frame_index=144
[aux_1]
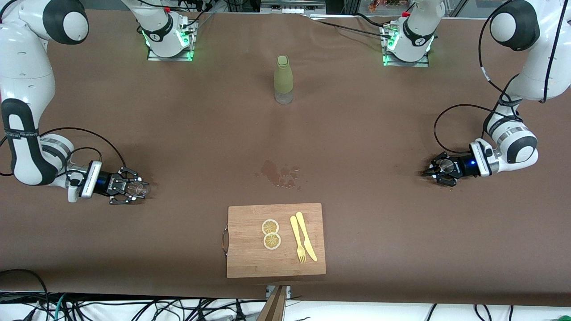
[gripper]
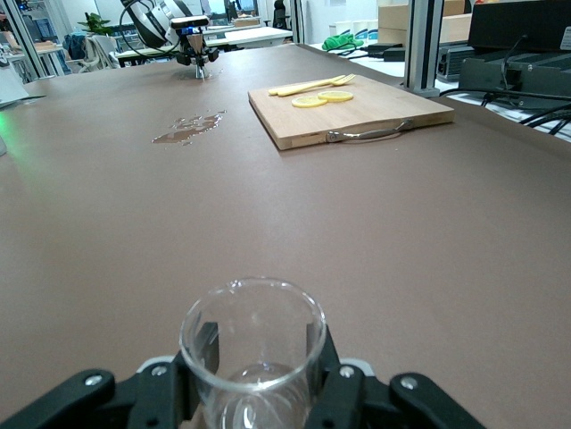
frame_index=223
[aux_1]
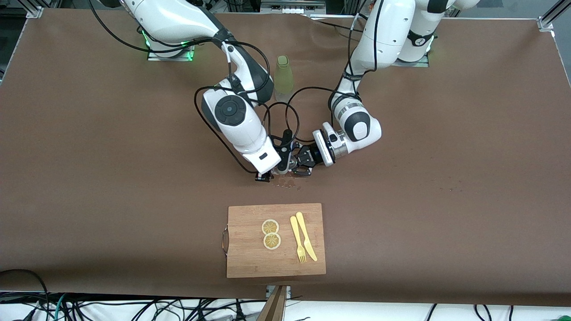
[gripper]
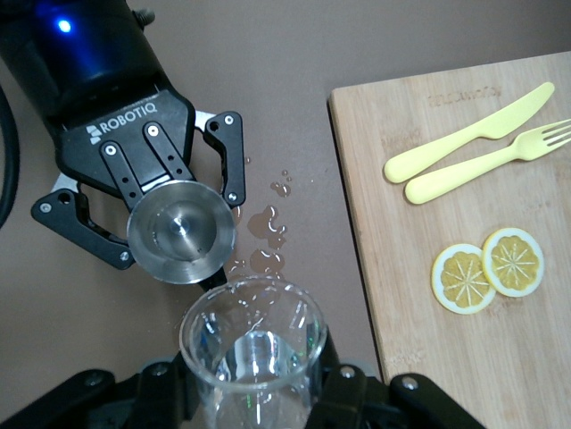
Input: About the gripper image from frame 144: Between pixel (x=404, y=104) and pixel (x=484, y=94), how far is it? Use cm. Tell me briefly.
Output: About 15.4 cm, straight-line.
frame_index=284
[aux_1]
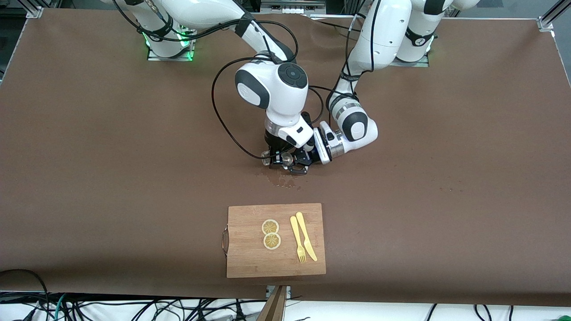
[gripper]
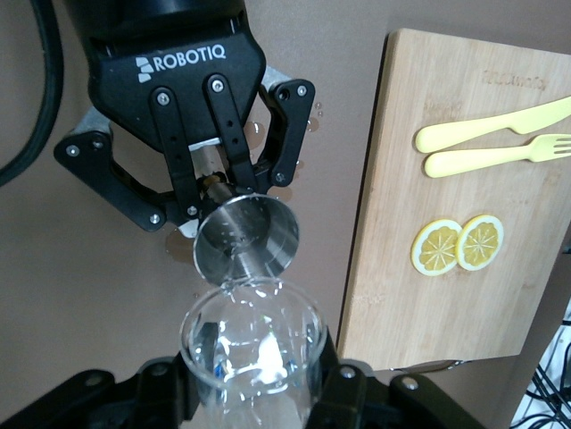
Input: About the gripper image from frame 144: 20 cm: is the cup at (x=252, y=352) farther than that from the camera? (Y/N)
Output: N
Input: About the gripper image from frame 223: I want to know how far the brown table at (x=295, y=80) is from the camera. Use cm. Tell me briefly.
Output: That's 31.5 cm.
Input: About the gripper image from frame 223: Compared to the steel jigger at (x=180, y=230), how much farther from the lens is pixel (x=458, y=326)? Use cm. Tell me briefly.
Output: By about 13.0 cm.
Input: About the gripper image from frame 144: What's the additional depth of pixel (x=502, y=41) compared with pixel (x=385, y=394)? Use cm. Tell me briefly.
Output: Just about 48.2 cm.
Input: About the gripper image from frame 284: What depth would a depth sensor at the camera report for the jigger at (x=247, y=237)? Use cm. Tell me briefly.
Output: The camera is 16.1 cm from the jigger at (x=247, y=237).
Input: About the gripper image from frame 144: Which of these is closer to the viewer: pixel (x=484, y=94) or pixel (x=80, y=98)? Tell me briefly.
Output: pixel (x=484, y=94)
